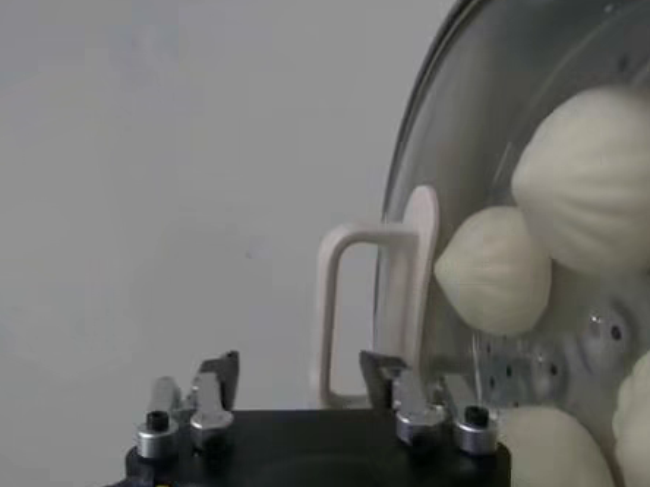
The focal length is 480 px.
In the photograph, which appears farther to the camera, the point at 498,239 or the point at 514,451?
the point at 498,239

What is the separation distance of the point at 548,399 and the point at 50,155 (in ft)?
1.675

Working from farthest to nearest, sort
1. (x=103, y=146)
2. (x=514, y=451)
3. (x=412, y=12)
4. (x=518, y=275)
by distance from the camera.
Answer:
(x=412, y=12)
(x=103, y=146)
(x=518, y=275)
(x=514, y=451)

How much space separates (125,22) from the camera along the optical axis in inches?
19.45

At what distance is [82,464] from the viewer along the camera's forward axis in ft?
1.825

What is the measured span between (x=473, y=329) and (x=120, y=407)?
1.392 ft

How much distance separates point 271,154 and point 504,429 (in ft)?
1.244

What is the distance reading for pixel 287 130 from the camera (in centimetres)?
53.7

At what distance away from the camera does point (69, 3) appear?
0.482 metres

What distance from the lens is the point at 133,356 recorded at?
54.4 centimetres

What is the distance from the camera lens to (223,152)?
1.734 ft

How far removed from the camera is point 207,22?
0.508 m

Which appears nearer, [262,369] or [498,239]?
[498,239]

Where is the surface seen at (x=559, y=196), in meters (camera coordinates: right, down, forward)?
(0.093, -0.019, 0.202)

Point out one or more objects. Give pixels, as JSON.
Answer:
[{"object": "white handle", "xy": [366, 315]}]

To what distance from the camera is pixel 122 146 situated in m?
0.509

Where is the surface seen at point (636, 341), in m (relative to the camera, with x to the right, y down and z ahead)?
(0.133, 0.042, 0.219)

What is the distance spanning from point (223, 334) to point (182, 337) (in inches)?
1.90
